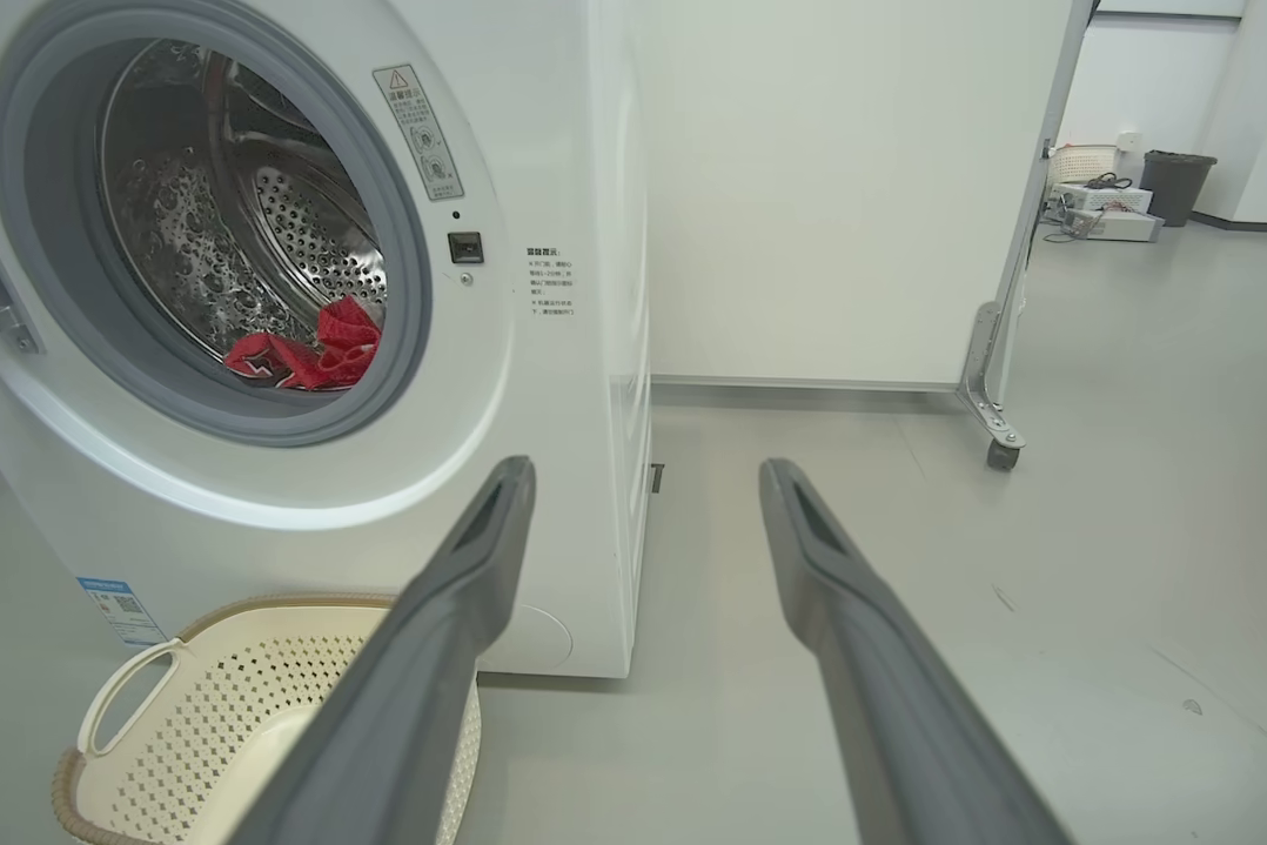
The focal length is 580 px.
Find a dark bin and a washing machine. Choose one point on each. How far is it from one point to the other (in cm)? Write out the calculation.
Dark bin: pixel (1175, 173), depth ≈ 226.7 cm
Washing machine: pixel (179, 170), depth ≈ 60.0 cm
Gap in the image plane ≈ 285.6 cm
Depth gap = 226.7 − 60.0 = 166.7 cm
Straight-line distance = √(gap in the image plane² + depth gap²) = √(285.6² + 166.7²) = 330.7 cm
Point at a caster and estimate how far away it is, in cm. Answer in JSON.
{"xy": [1004, 455], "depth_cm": 86.5}
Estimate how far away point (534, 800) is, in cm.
47.5
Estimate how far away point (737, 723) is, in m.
0.530
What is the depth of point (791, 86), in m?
0.782
